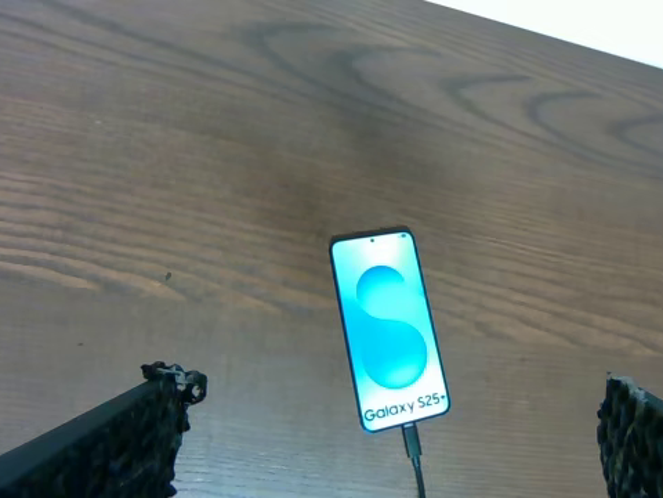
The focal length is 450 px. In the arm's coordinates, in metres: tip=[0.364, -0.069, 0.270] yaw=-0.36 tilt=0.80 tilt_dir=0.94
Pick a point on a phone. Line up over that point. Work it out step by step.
Phone: pixel (394, 360)
Where the gripper would land: (305, 396)
Offset right in the picture ≈ 0.070 m
Offset up in the picture ≈ 0.029 m
Picture right, in the arm's axes = (cos(yaw), sin(yaw)) = (cos(-0.36), sin(-0.36)) = (0.936, -0.352)
Picture up, in the arm's axes = (-sin(yaw), cos(yaw)) = (0.352, 0.936)
Move = offset right · picture right + offset up · picture up = 0.070 · (0.936, -0.352) + 0.029 · (0.352, 0.936) = (0.076, 0.003) m
Goal = tip + move = (0.364, -0.069) + (0.076, 0.003) = (0.440, -0.066) m
Distance to move = √(0.076² + 0.003²) = 0.076 m
Lined up already (within 0.02 m)? 0.076 ≥ 0.02, so no
